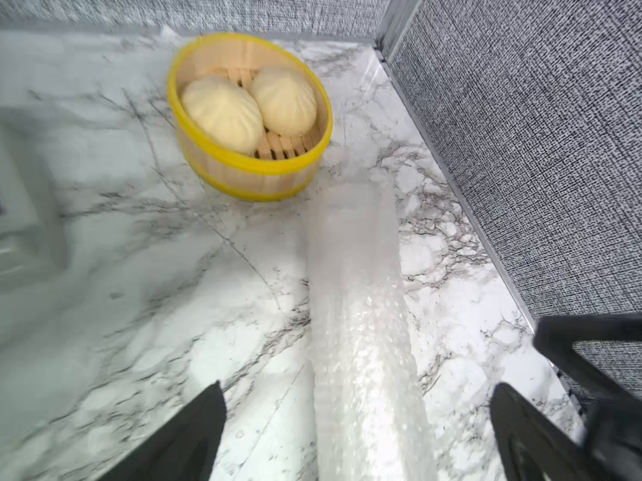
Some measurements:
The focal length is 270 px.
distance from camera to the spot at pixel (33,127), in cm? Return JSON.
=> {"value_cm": 26.2}
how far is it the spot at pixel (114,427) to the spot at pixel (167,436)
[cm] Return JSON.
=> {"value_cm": 19.5}
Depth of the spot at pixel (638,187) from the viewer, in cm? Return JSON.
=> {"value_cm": 28.0}
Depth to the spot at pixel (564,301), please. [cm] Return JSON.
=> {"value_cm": 38.5}
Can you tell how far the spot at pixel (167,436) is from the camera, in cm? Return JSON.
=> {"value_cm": 7.3}
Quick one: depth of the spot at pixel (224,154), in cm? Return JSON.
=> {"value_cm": 24.8}
